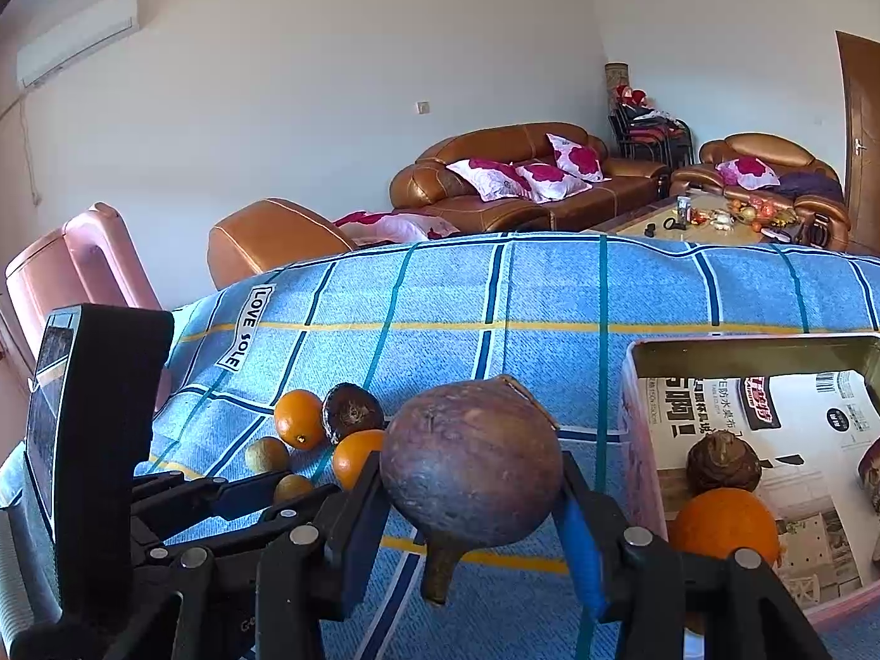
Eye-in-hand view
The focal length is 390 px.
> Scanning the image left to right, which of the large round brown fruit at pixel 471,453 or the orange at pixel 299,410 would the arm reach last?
the large round brown fruit
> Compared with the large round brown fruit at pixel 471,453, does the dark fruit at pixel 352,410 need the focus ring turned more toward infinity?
yes
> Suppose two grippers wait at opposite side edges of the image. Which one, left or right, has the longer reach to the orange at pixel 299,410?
right
